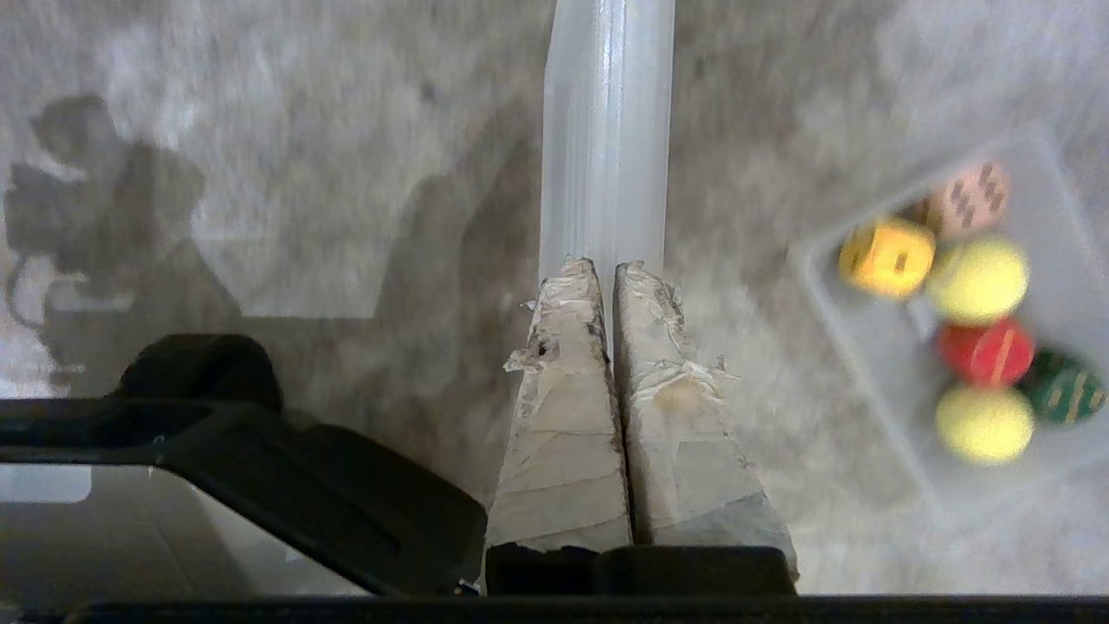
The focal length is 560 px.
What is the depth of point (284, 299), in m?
0.506
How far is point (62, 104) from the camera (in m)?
0.477
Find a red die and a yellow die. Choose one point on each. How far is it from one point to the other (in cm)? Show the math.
Red die: pixel (987, 353), depth ≈ 44.2 cm
Yellow die: pixel (886, 256), depth ≈ 41.4 cm
Offset across the image ≈ 12.4 cm
Depth offset = 44.2 − 41.4 = 2.8 cm
Straight-line distance = √(offset across the image² + depth offset²) = √(12.4² + 2.8²) = 12.7 cm
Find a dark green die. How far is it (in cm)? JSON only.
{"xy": [1065, 393], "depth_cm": 44.5}
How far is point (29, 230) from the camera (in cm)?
50.6
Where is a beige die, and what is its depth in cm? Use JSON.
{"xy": [969, 198], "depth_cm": 40.1}
